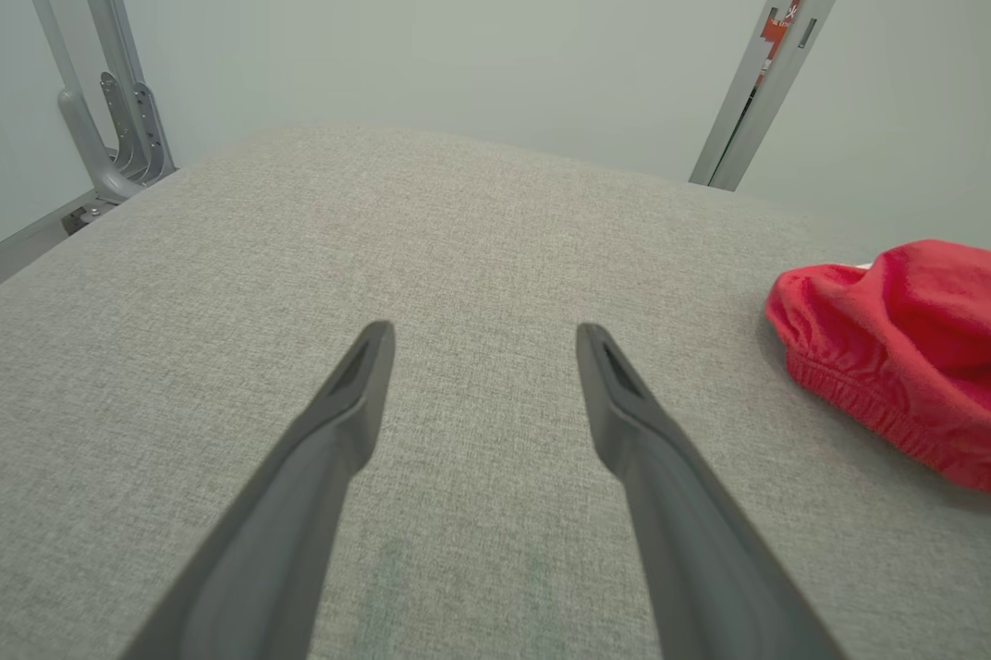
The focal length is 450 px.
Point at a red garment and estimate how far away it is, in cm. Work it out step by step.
Location: (921, 335)
Edges: (914, 243), (914, 457)
Size in pixels = 457 - 243 = 214 px
True size: about 9.5 cm
Depth = focal length * true size / size in pixels = 450 * 9.5 / 214 = 20.0 cm
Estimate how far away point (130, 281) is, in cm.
23.4
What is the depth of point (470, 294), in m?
0.243
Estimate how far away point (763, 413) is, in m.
0.204
